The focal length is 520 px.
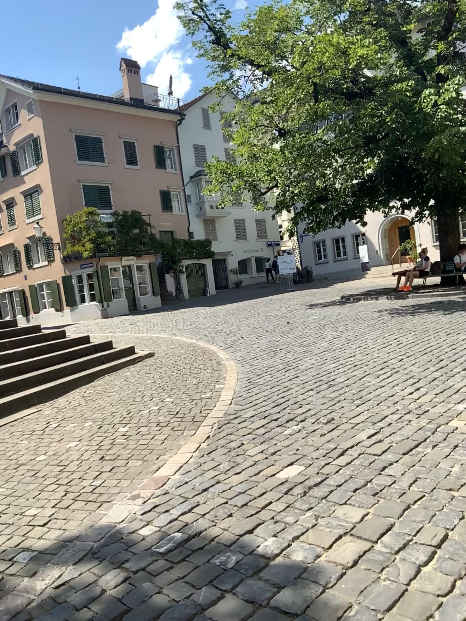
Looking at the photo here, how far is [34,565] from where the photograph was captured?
262cm

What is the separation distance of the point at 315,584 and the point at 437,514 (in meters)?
0.80

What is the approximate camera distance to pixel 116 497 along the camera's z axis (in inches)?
131

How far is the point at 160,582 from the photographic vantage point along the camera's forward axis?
2.30m

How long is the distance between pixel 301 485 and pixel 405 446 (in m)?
0.85

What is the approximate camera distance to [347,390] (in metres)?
4.99

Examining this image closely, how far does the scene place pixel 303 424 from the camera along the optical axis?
4.20 m

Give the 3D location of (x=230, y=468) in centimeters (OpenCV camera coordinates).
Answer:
(-2, 109, 353)

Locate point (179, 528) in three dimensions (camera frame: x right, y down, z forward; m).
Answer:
(-0.29, 1.18, 2.78)

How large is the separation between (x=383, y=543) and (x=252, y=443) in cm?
167

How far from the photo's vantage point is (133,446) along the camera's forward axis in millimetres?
4215

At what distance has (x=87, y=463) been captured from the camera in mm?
3945

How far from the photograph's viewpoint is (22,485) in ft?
11.8

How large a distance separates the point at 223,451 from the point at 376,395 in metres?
1.63

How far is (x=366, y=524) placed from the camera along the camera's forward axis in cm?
256

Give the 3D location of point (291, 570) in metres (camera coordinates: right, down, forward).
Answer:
(0.25, 1.14, 2.26)
